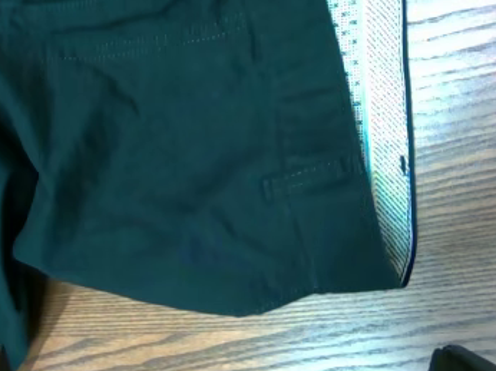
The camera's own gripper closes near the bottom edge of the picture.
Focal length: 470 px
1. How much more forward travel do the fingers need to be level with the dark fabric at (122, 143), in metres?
About 0.187 m
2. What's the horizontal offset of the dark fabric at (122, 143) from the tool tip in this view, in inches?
Left 2.2 in
